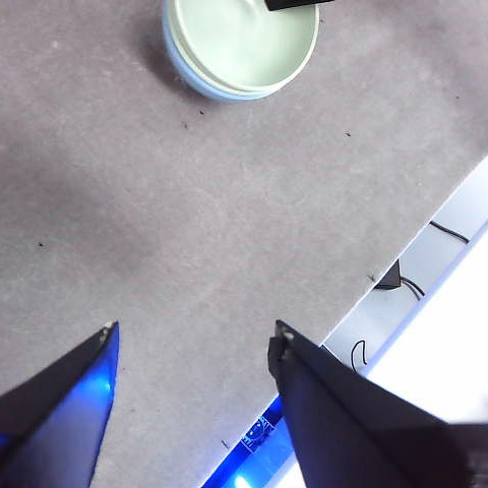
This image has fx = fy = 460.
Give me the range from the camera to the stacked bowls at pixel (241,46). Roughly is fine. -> 0.45m
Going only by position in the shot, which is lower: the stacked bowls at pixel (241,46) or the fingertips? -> the fingertips
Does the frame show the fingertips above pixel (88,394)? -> yes
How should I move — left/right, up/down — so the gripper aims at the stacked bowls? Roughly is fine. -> right 0.04m, then up 0.10m
